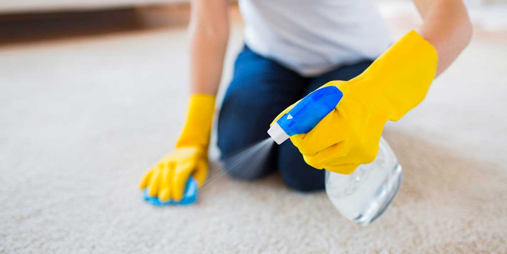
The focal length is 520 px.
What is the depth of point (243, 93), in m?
1.044
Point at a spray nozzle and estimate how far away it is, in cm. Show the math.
Position in the image: (306, 114)
Edges: (271, 137), (339, 89)
Size in pixels = √((339 - 271)² + (137 - 89)²) = 83 px
Actual size ≈ 10.4 cm
Depth = focal length · actual size / size in pixels = 520 · 10.4 / 83 = 65.2 cm
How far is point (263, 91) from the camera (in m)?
1.036
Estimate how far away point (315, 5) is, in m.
1.039
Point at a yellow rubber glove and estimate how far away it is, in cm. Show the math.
Position in the image: (370, 106)
Edges: (311, 165), (431, 45)
Size in pixels = √((431 - 311)² + (165 - 45)²) = 170 px
Actual size ≈ 23.5 cm
Depth = focal length · actual size / size in pixels = 520 · 23.5 / 170 = 71.9 cm
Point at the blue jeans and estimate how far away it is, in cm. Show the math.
Position in the image: (262, 108)
Edges: (263, 175), (273, 61)
Size in pixels = √((273 - 263)² + (175 - 61)²) = 114 px
Actual size ≈ 22.3 cm
Depth = focal length · actual size / size in pixels = 520 · 22.3 / 114 = 101.7 cm
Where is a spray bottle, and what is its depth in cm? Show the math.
Position in the image: (357, 184)
Edges: (297, 104), (384, 210)
Size in pixels = √((384 - 297)² + (210 - 104)²) = 137 px
Actual size ≈ 21.5 cm
Depth = focal length · actual size / size in pixels = 520 · 21.5 / 137 = 81.6 cm
